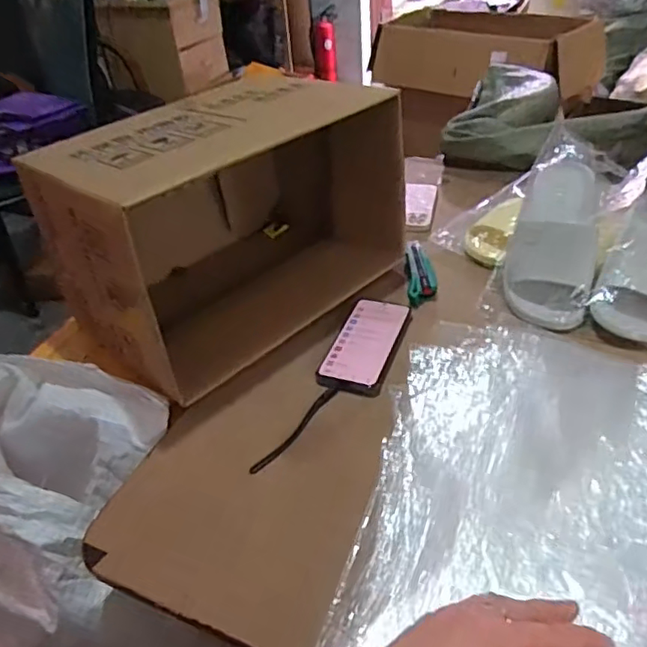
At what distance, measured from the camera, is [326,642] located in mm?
420

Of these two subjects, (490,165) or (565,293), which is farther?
(490,165)

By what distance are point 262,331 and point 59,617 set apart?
15.75 inches

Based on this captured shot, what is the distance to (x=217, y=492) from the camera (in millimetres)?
570

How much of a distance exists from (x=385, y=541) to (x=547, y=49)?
2.189 m

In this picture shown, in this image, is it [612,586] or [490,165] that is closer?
[612,586]

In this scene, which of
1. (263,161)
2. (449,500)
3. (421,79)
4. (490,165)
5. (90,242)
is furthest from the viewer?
(421,79)

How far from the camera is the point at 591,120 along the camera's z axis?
1.215 metres

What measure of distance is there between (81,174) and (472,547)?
541mm

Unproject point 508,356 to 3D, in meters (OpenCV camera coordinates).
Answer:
(0.186, 0.033, 0.580)

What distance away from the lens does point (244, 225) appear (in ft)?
3.220

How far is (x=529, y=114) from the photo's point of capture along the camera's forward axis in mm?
1213

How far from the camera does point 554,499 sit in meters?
0.493

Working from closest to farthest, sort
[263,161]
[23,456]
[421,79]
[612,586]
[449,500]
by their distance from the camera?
[612,586] → [449,500] → [23,456] → [263,161] → [421,79]

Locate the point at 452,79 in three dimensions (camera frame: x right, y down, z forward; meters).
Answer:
(0.521, -0.984, 2.332)

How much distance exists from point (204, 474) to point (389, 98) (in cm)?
52.3

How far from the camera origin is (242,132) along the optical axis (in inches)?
26.32

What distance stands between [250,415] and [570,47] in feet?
7.422

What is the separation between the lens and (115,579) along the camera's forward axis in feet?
1.696

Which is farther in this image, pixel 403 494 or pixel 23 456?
pixel 23 456

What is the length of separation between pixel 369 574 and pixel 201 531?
17.4 centimetres

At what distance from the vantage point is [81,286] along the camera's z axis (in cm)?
71.5

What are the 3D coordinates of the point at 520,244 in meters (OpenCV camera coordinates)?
(0.263, -0.106, 0.773)
